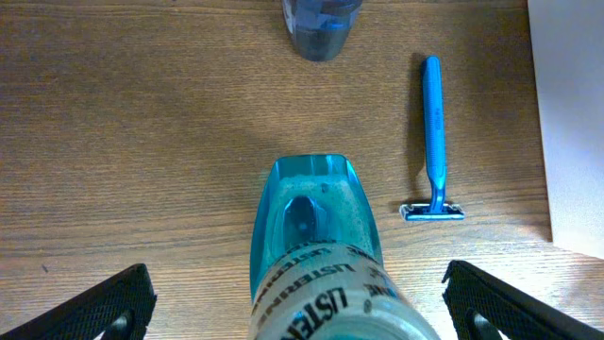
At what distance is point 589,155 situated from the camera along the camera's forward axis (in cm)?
18.4

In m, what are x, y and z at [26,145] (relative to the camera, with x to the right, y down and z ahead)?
(-0.190, -0.017, 0.208)

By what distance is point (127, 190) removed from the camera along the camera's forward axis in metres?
0.210

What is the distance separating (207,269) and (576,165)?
0.251 meters

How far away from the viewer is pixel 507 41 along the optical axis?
223 mm

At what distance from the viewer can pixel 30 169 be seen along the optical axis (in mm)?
208

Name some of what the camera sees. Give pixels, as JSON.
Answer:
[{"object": "bottle", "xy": [315, 235]}]

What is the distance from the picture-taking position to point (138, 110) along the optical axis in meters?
0.212

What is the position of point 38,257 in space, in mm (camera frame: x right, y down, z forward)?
(-181, 59, 207)

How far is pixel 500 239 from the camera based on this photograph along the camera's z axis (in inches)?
8.68

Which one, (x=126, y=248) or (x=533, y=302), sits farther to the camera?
(x=126, y=248)

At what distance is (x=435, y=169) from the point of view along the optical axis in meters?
0.203

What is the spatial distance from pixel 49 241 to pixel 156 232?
0.072 metres

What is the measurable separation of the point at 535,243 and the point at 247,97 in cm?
23.3

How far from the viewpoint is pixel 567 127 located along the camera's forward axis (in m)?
0.196

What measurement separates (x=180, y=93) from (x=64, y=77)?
81 mm
